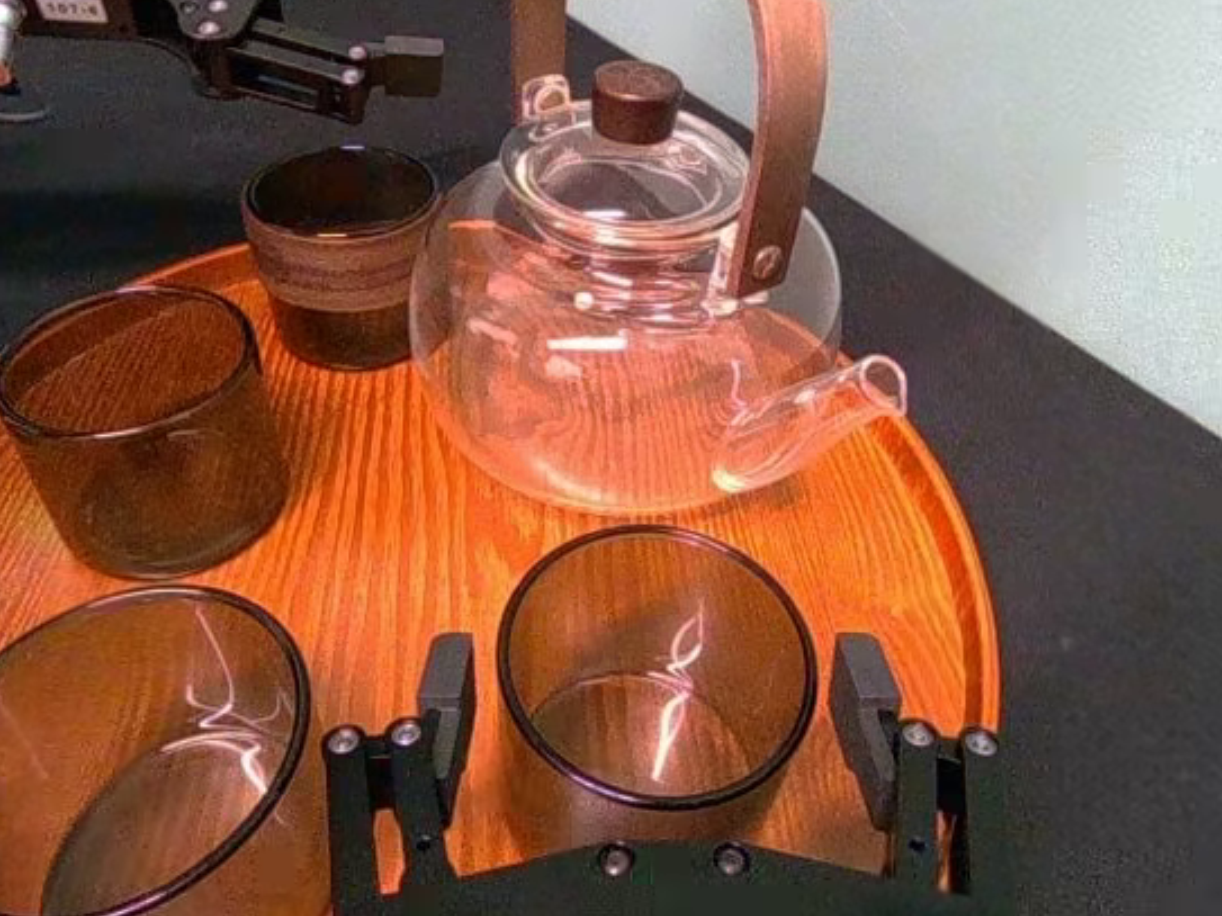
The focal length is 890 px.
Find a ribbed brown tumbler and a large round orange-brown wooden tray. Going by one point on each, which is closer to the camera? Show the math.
Ribbed brown tumbler: at (338, 257), depth ≈ 30.0 cm
Large round orange-brown wooden tray: at (926, 584), depth ≈ 27.2 cm
Compare the depths: 27.2 < 30.0
Answer: large round orange-brown wooden tray
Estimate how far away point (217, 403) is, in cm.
23.7
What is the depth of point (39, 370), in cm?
25.2
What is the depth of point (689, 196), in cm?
25.4
